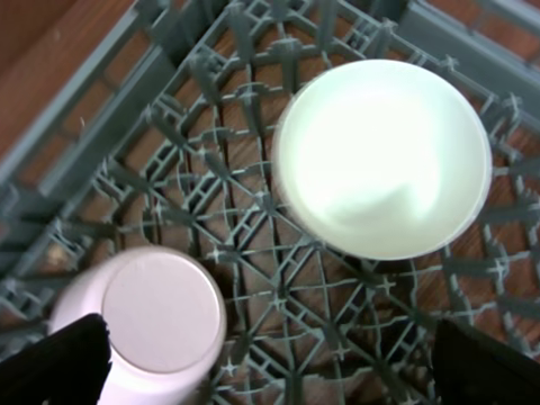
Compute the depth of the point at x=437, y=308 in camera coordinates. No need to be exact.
Roughly 31 centimetres.
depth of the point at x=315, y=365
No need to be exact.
31 centimetres or so.
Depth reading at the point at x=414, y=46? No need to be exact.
Somewhere near 33 centimetres.
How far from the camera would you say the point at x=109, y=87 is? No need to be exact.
Around 30 centimetres.
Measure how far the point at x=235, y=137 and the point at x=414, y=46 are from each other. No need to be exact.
About 18 centimetres.
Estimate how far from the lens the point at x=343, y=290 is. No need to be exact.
That's 31 centimetres.
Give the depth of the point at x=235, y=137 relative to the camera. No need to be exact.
It's about 34 centimetres away.
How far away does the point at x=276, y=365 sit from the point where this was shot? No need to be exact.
I'd say 31 centimetres.
